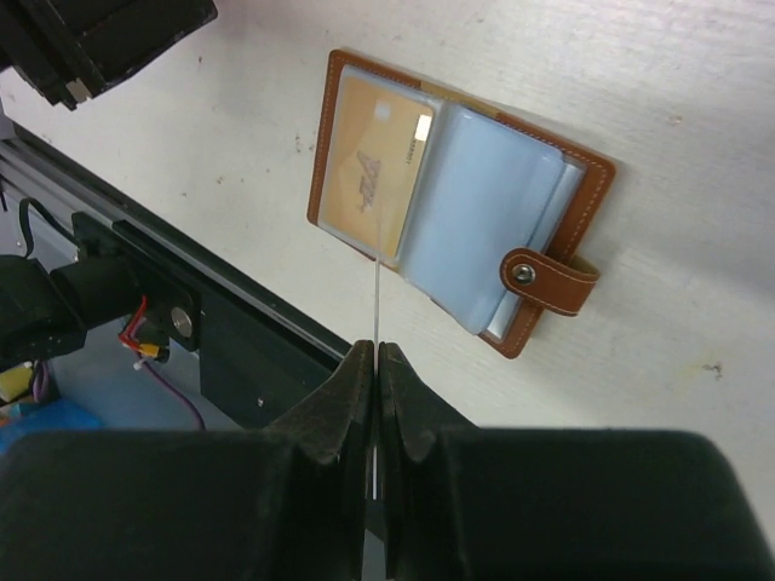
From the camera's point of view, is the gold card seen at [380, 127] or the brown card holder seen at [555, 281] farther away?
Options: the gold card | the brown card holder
the gold card
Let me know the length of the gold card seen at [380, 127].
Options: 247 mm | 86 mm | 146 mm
86 mm
